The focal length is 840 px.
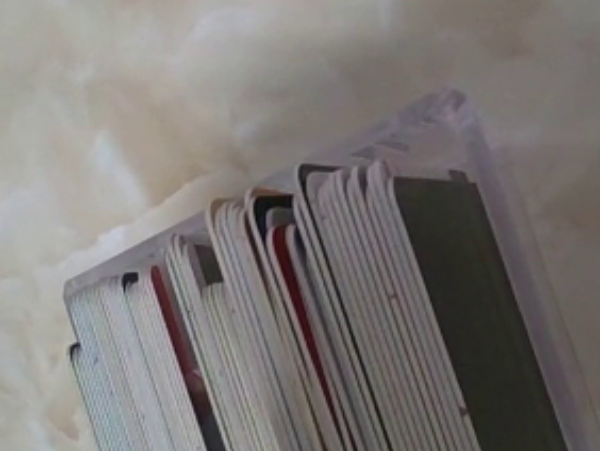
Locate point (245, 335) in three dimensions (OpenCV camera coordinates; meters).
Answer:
(-0.007, 0.015, 0.119)

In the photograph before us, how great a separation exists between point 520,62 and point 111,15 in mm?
109

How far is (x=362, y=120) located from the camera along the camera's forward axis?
179 millimetres

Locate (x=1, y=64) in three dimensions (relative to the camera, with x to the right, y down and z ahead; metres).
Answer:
(-0.082, -0.045, 0.242)

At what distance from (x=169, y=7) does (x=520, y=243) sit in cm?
10.3

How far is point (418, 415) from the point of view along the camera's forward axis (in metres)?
0.108

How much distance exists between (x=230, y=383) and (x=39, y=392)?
0.145 metres

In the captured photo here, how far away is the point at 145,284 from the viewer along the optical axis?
13.8cm

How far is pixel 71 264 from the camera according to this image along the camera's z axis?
23.5cm

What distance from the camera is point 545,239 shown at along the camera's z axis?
15.9 cm

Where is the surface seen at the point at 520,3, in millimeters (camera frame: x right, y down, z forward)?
(42, -43, 157)

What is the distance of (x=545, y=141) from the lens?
15.7cm

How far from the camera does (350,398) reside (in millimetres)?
111

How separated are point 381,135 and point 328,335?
2.91 inches

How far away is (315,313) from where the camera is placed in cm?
11.4

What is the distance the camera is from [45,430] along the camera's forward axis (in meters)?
0.248

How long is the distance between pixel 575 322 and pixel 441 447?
0.205ft
